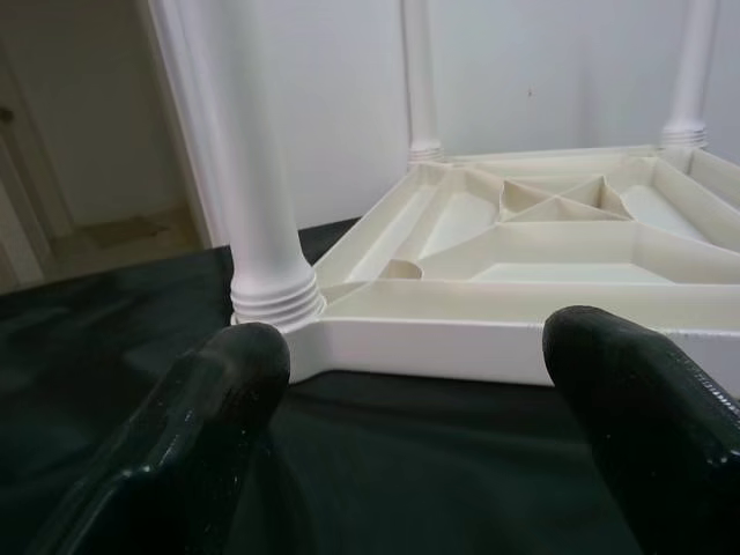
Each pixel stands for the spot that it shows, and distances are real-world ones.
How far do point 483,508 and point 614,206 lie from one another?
0.360 meters

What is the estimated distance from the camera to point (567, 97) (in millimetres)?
707

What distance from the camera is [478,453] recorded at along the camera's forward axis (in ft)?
0.735

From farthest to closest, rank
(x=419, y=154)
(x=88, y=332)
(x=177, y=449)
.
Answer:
(x=419, y=154), (x=88, y=332), (x=177, y=449)

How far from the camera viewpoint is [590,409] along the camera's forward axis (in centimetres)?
8.6

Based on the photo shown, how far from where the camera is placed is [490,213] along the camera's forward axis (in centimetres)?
49.6

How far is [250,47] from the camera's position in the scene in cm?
21.8

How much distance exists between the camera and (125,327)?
0.381 meters

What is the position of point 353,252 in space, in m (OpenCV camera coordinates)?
(-0.017, -0.020, 0.381)

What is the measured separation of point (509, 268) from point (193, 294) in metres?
0.276

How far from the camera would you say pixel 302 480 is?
219 mm

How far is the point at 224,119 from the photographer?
0.228 meters

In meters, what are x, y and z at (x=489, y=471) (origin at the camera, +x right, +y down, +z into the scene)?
(0.052, 0.087, 0.214)

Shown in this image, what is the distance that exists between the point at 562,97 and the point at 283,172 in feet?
1.964

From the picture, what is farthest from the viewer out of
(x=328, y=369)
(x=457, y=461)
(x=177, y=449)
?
(x=328, y=369)

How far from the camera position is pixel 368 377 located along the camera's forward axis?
0.289 m

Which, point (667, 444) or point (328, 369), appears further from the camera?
point (328, 369)

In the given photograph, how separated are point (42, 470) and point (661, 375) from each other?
0.959 feet

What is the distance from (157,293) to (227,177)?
24.0 centimetres

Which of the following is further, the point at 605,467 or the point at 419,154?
the point at 419,154

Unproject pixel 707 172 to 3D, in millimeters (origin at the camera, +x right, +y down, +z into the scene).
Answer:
(351, -111, 497)

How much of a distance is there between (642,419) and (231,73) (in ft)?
0.708

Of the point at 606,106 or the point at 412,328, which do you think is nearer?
the point at 412,328
